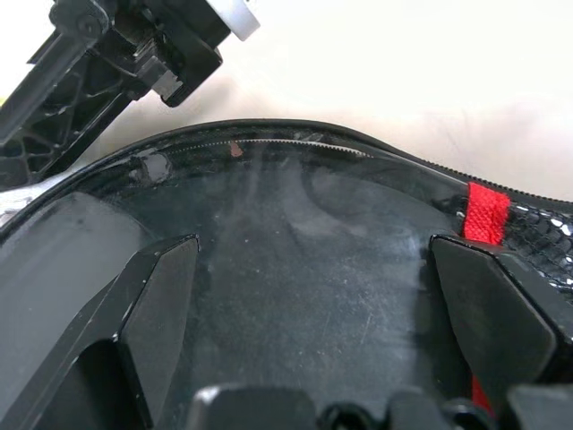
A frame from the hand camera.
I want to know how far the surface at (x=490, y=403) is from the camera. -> ~7.4 cm.
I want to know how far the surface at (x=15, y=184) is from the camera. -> ~12.7 cm.
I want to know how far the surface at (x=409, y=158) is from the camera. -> ~11.0 cm.
